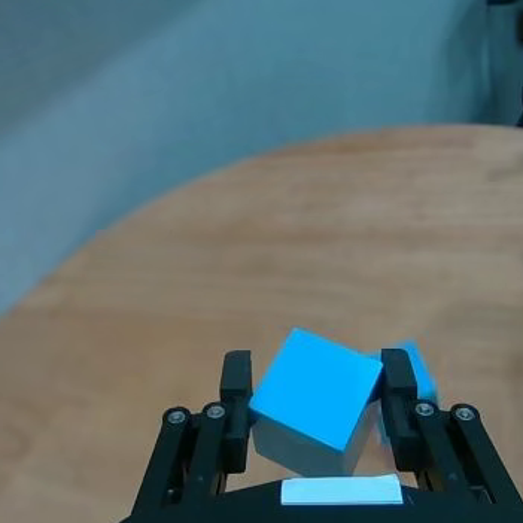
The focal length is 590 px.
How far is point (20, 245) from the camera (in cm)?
48.3
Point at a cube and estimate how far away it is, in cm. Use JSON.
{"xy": [310, 410], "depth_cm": 15.2}
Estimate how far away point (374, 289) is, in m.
0.389
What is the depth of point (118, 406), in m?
0.374
